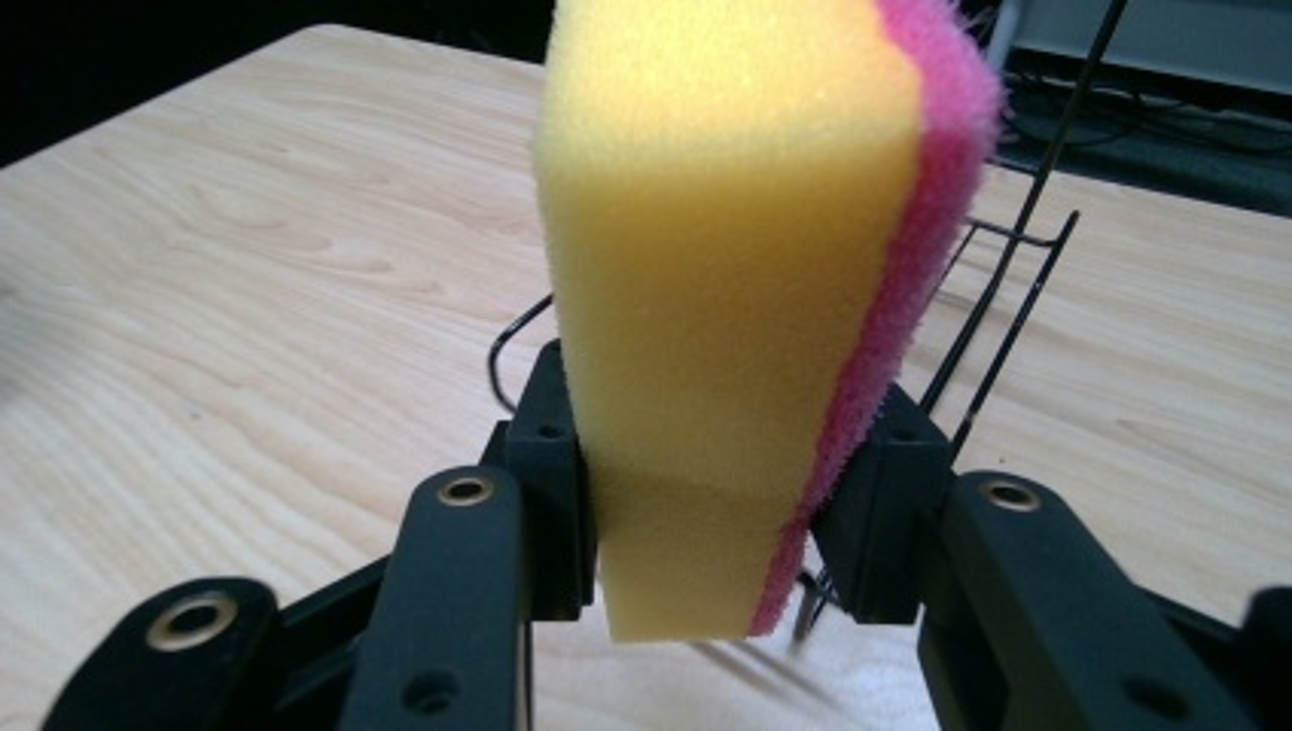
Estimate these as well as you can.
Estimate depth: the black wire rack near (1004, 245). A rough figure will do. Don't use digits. thirty-three centimetres
